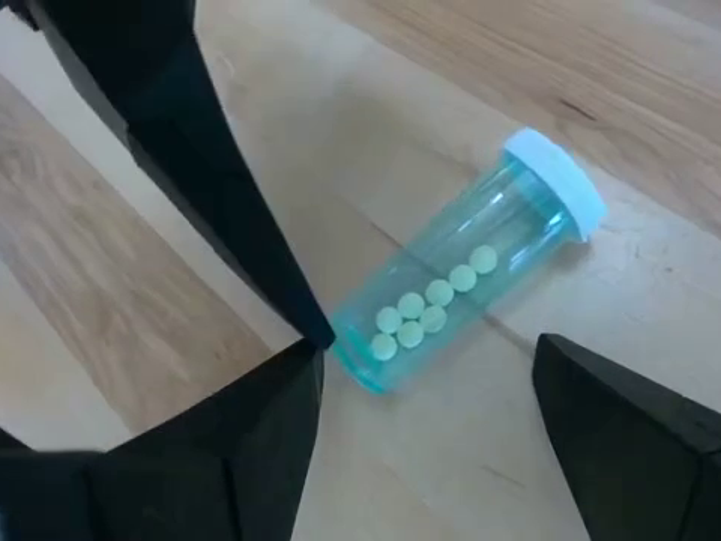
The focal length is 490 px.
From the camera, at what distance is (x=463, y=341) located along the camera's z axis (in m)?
0.116

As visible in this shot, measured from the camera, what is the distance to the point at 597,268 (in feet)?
0.356

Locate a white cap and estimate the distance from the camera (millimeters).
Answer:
(558, 178), 104 millimeters

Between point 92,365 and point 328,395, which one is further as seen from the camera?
point 92,365

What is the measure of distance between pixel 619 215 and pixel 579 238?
0.039 ft

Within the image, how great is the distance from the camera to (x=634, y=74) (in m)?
0.115

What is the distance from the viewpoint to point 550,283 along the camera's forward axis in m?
0.111

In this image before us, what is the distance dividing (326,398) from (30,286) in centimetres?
11.6

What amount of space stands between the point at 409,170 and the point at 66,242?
120mm

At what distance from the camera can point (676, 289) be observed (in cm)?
10.2

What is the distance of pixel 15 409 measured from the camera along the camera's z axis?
0.160m

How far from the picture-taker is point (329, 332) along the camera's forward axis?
10.6 cm

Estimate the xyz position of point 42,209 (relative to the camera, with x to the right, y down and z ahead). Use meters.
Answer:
(-0.112, -0.021, 0.177)

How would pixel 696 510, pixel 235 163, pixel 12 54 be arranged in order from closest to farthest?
pixel 696 510 < pixel 235 163 < pixel 12 54

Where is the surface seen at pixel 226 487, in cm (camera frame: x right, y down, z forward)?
(-1.6, 2.5, 5.7)

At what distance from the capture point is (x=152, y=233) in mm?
157

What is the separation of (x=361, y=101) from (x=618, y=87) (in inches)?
2.68

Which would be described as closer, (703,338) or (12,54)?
(703,338)
